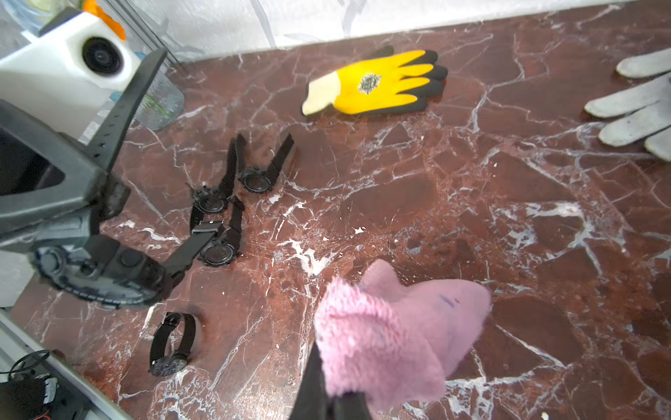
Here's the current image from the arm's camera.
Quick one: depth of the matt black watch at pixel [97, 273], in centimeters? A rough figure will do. Around 11 centimeters.
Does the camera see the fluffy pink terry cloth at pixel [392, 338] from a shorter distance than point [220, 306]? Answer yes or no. yes
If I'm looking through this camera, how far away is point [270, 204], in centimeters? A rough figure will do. Around 40 centimeters.
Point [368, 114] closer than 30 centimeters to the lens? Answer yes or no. no
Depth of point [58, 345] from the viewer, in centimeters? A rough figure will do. Depth: 42 centimeters.
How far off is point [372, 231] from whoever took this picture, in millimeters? Approximately 327 millimeters.
